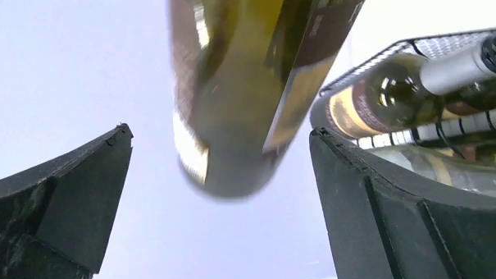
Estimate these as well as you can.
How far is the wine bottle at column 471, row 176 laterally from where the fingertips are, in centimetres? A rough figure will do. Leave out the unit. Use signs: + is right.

19

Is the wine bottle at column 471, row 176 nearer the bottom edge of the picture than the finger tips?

yes

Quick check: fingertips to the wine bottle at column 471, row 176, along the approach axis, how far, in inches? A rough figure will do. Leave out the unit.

1

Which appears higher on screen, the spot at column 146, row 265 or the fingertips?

the fingertips

